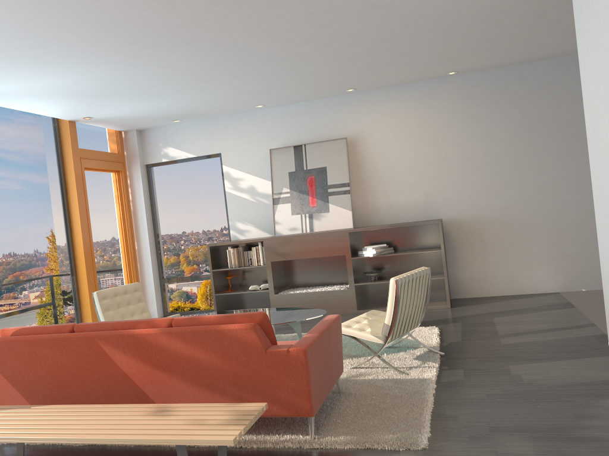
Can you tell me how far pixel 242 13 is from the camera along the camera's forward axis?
4.39 meters

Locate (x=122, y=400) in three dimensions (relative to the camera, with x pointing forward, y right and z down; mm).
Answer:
(3547, -1226, 1193)

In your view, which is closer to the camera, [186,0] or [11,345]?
[11,345]

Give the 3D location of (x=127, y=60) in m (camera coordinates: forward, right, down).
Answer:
(5.22, -1.75, -1.62)

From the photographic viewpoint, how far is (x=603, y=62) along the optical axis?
10.7 feet

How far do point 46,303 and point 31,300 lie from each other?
0.84 feet

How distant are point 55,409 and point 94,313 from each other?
14.6 ft

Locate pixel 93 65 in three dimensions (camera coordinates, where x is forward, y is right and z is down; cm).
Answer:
(527, -211, -158)

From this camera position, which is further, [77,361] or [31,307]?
[31,307]

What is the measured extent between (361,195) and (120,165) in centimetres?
395

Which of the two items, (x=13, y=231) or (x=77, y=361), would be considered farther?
(x=13, y=231)

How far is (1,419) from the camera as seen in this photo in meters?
3.32

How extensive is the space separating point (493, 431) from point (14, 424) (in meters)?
2.90

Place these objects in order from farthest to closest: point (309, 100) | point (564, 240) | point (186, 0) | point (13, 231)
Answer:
point (309, 100) → point (564, 240) → point (13, 231) → point (186, 0)

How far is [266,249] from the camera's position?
298 inches

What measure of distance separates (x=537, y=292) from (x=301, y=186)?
3627 mm

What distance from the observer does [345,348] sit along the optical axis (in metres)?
5.24

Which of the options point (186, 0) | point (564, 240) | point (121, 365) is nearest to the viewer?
point (121, 365)

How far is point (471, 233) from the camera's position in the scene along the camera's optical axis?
7.44 metres

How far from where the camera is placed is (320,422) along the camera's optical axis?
3510 mm

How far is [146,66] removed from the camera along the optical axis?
547 cm

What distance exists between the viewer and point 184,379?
11.1 feet

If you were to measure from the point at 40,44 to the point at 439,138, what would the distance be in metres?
5.14
